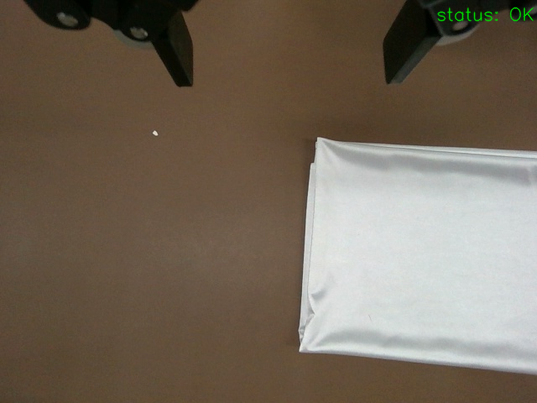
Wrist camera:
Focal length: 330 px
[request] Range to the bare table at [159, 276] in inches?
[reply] Estimated at 21.8 inches.
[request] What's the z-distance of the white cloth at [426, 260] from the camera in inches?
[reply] Roughly 20.8 inches.
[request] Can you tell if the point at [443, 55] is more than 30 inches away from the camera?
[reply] no
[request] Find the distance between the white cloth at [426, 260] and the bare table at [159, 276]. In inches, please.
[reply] It comes to 17.6 inches.
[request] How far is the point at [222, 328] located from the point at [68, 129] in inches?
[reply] Around 17.6 inches, point to point.
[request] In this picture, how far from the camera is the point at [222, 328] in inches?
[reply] Looks like 21.3 inches.
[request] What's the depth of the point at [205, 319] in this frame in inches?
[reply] Roughly 21.4 inches.
